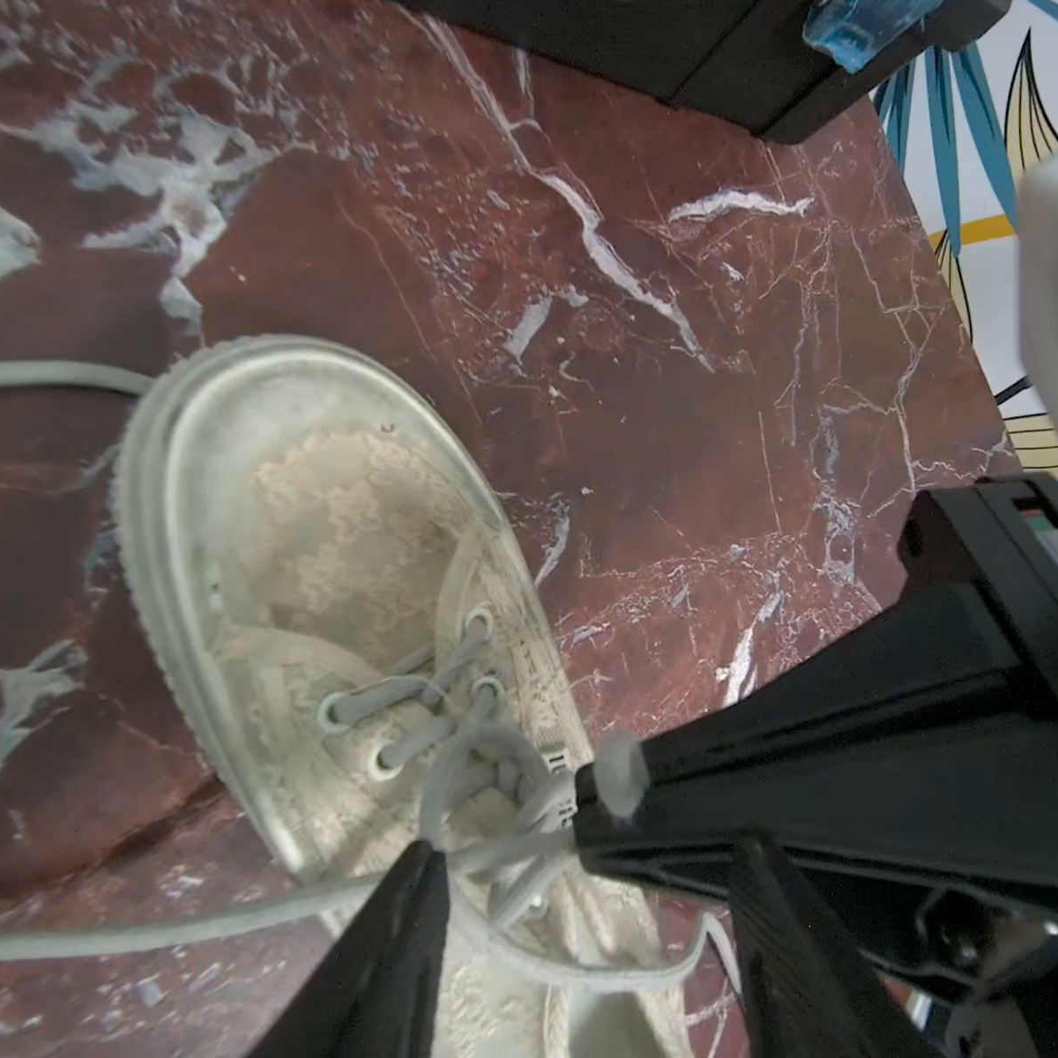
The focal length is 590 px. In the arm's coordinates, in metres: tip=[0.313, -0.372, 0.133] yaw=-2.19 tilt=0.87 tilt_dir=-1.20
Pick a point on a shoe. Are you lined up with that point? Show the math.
Shoe: pixel (239, 512)
Going straight down, the gripper lands at: (463, 803)
Offset right in the picture ≈ -0.051 m
Offset up in the picture ≈ 0.062 m
Picture right, in the arm's axes = (cos(yaw), sin(yaw)) = (cos(-2.19), sin(-2.19)) = (-0.580, -0.814)
Picture up, in the arm's axes = (-sin(yaw), cos(yaw)) = (0.814, -0.580)
Move = offset right * picture right + offset up * picture up = -0.051 * (-0.580, -0.814) + 0.062 * (0.814, -0.580) = (0.080, 0.006) m
Goal = tip + move = (0.313, -0.372) + (0.080, 0.006) = (0.393, -0.366) m
Distance to move = sqrt(0.080^2 + 0.006^2) = 0.080 m
Lined up (within 0.02 m)? 0.080 >= 0.02, so no
